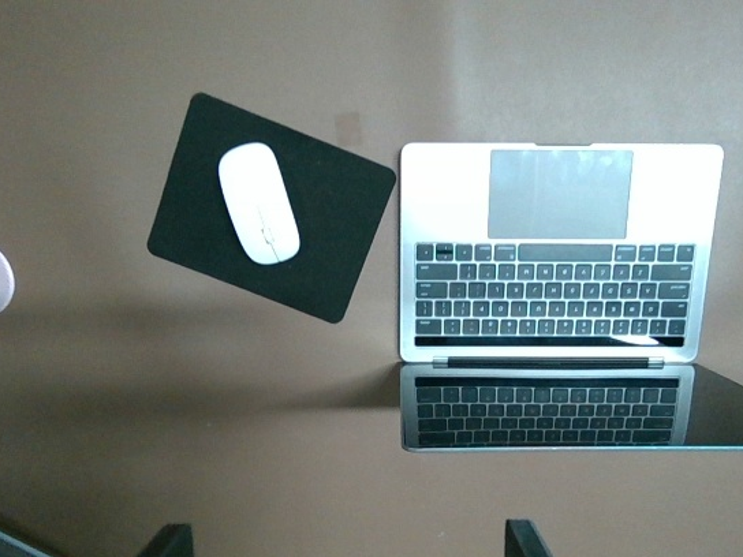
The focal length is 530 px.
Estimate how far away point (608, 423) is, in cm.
39.0
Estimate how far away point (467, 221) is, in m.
0.509
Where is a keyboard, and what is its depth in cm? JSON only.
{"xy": [477, 290], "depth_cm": 52.3}
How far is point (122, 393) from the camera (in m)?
0.559
